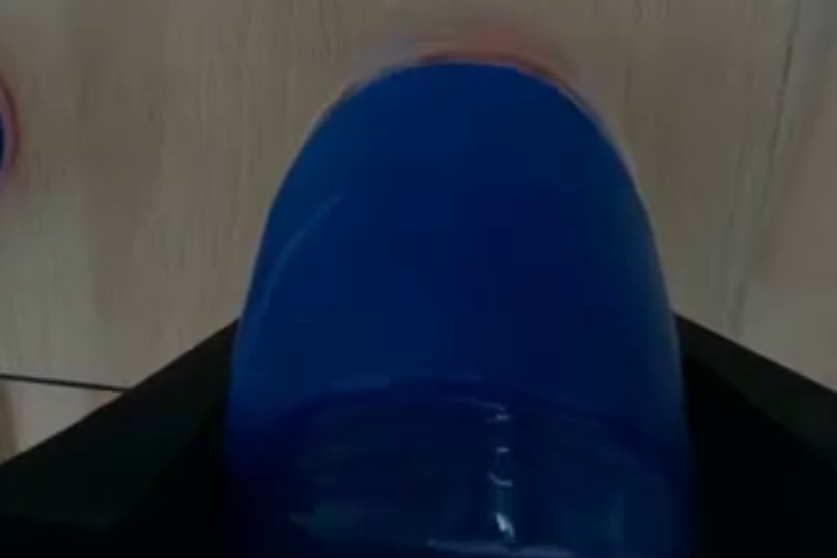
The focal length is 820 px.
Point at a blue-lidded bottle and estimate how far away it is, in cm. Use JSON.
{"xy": [460, 442], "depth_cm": 6.5}
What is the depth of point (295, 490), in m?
0.068
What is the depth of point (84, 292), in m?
0.166
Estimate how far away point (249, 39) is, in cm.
14.4
